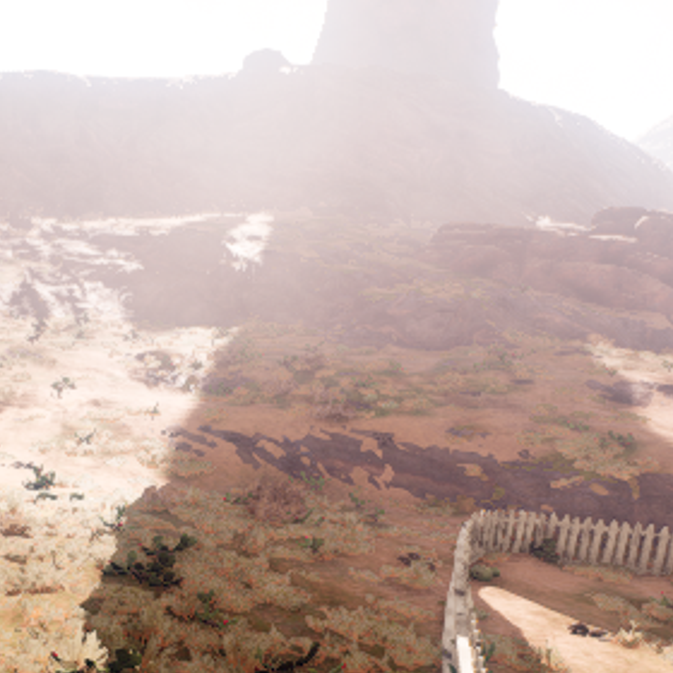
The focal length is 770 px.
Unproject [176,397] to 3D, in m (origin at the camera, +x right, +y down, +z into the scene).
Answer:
(-5.94, 2.25, 28.09)

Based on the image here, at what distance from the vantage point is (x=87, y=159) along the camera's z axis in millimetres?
61905

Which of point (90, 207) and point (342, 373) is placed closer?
point (342, 373)

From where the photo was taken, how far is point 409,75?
7690cm

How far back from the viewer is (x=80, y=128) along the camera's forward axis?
63.9 m

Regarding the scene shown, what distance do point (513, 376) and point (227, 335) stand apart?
45.3 ft

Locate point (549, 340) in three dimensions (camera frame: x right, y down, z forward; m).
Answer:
(9.11, 0.52, 37.62)

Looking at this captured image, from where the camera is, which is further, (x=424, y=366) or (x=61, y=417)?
(x=424, y=366)

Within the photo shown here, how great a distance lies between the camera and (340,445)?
23088 millimetres

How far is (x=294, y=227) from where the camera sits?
5423cm

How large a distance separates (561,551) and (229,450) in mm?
9682

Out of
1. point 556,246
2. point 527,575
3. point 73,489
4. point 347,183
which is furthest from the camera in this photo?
point 347,183

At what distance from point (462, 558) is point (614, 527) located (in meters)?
6.67

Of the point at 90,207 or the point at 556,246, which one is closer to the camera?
the point at 556,246

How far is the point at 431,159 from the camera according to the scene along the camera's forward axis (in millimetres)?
69432

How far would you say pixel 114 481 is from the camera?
18.0m

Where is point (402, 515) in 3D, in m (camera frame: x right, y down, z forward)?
(1.57, 4.43, 19.09)

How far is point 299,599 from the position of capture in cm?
994

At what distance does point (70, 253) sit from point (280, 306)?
568 inches

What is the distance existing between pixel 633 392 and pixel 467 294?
13676mm

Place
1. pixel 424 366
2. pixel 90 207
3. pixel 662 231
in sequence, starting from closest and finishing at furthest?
1. pixel 424 366
2. pixel 662 231
3. pixel 90 207

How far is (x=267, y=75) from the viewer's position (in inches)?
2896

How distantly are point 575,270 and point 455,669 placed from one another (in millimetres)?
38725
